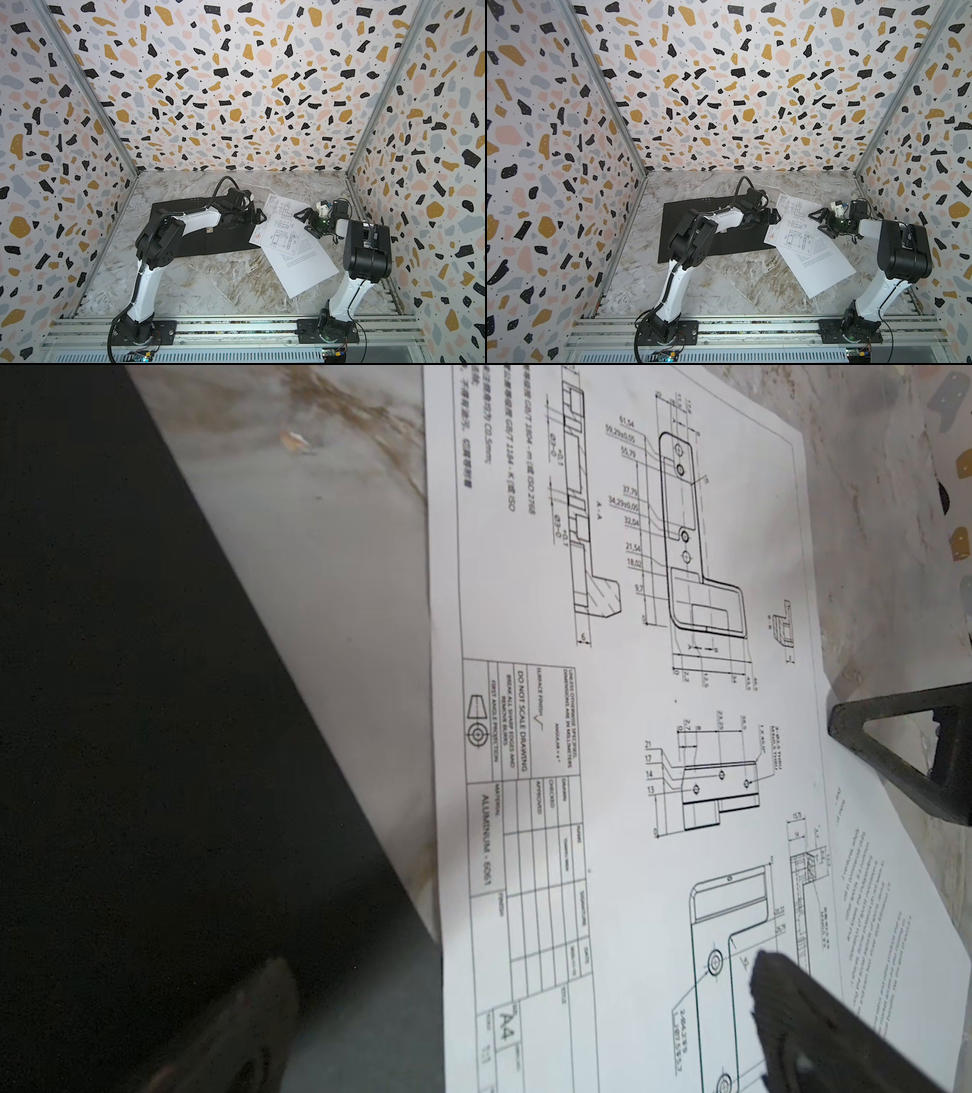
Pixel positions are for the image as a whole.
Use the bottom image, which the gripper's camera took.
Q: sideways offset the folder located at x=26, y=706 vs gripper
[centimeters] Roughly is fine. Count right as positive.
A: -8
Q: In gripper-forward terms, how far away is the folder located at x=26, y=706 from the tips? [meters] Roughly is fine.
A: 0.01
